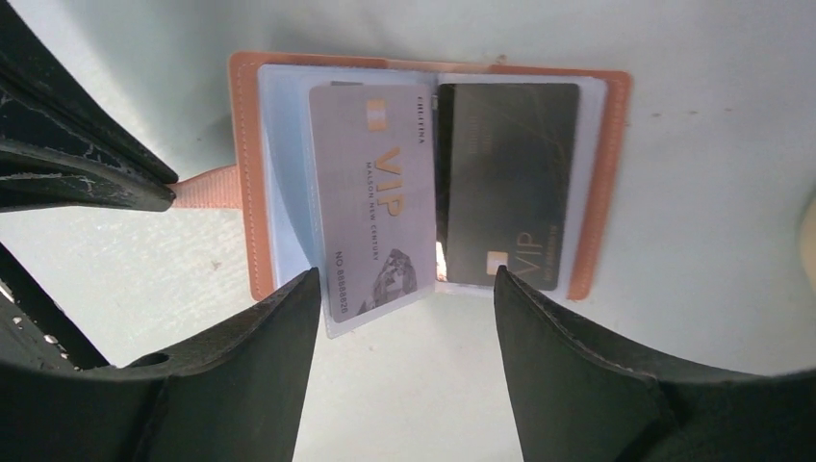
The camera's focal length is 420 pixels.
(1) With only rightward moves allowed in the camera's view, which of the black card at (505, 132) or the grey VIP card at (372, 134) should be moved to close the gap between them?
Solution: The grey VIP card
(2) To approach the black card at (505, 132) from its side facing toward the gripper, should you come in from the left or right, in the camera's view?
Solution: Left
